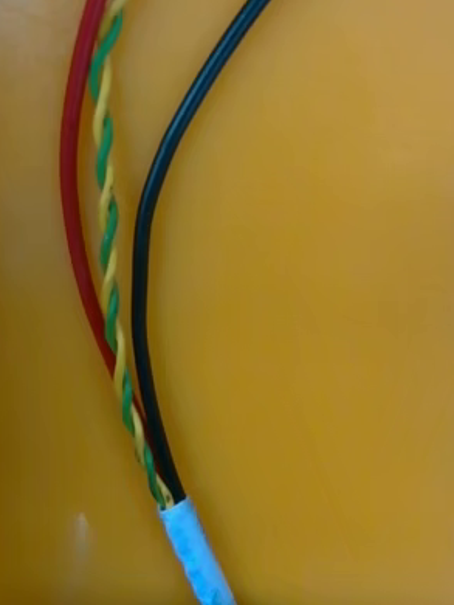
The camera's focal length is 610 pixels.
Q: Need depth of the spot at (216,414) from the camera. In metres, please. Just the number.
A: 0.081
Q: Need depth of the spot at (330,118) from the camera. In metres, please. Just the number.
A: 0.068
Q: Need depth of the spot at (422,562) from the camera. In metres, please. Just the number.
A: 0.085
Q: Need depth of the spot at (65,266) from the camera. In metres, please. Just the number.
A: 0.076
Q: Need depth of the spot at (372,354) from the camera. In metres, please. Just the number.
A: 0.076
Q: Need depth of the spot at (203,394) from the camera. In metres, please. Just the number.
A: 0.080
